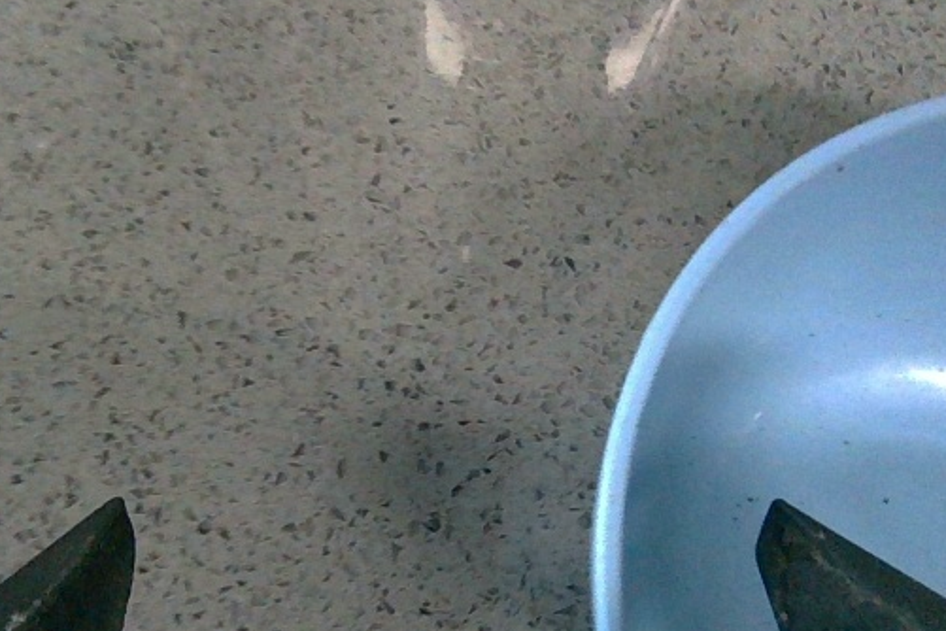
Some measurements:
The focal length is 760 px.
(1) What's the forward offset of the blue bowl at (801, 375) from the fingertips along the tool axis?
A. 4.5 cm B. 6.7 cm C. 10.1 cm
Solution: A
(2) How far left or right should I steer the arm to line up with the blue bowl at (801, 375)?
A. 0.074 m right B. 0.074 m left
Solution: A
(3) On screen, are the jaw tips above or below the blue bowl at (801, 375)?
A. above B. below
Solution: B
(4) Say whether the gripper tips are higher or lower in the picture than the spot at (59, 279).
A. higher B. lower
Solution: B
